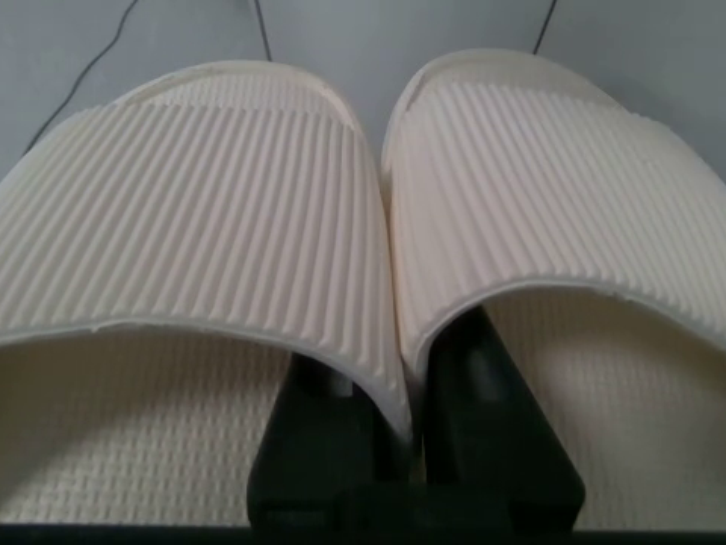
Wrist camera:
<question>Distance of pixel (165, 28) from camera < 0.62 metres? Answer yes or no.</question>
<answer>No</answer>
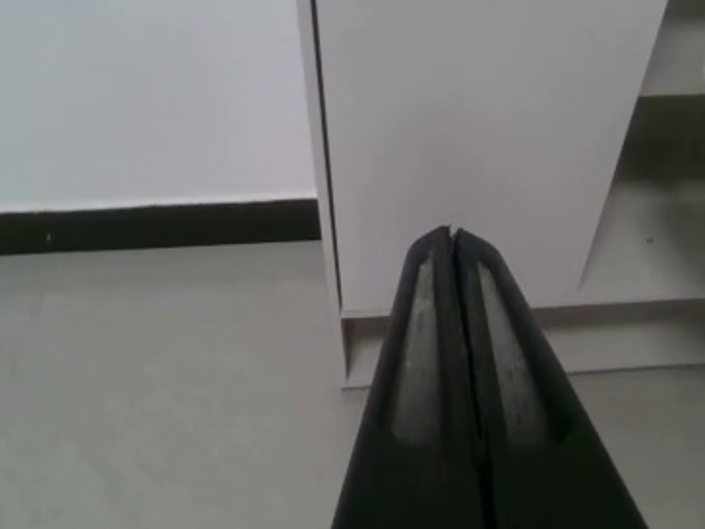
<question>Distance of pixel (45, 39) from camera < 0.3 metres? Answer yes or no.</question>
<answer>No</answer>
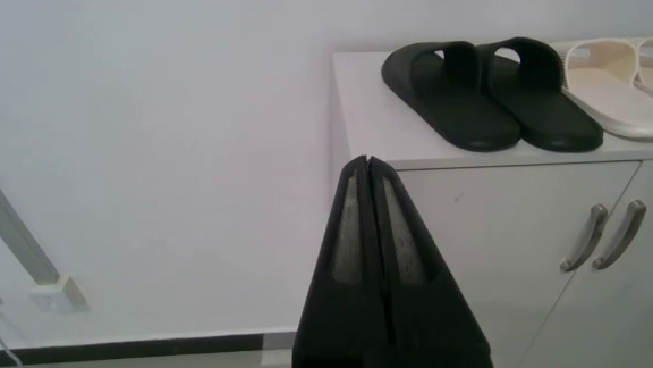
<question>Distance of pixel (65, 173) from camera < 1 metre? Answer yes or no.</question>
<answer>Yes</answer>
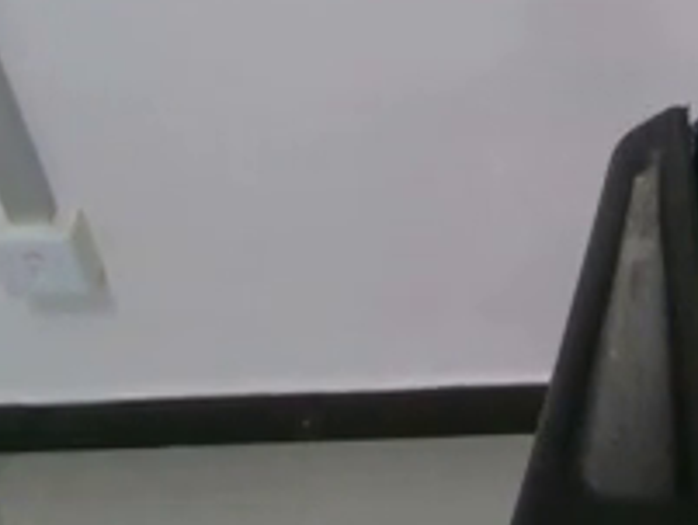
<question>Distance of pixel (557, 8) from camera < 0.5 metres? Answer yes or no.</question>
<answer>No</answer>
